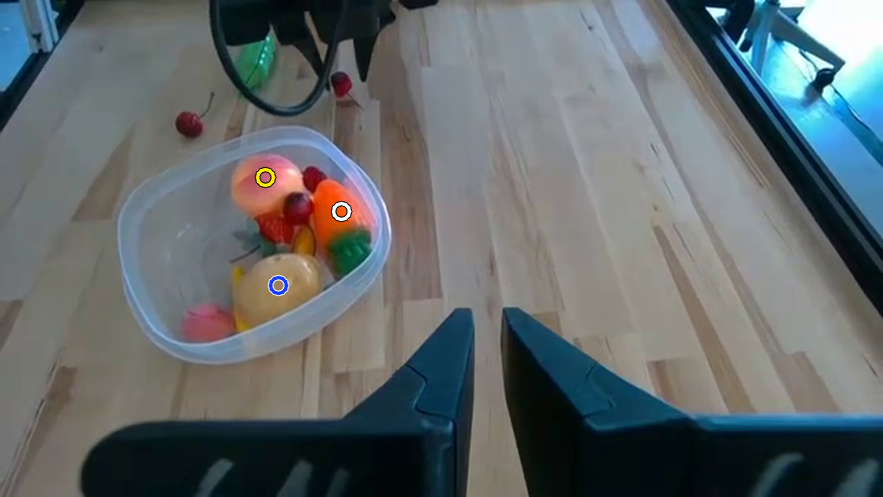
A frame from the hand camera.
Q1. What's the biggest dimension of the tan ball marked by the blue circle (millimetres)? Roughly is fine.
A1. The longest side of the tan ball marked by the blue circle is approximately 58 mm.

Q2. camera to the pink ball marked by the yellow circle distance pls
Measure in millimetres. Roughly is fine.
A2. The distance from the camera to the pink ball marked by the yellow circle is 334 mm.

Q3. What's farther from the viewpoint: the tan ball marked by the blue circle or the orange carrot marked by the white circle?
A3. Comparing the orange carrot marked by the white circle and the tan ball marked by the blue circle, the more distant object is the orange carrot.

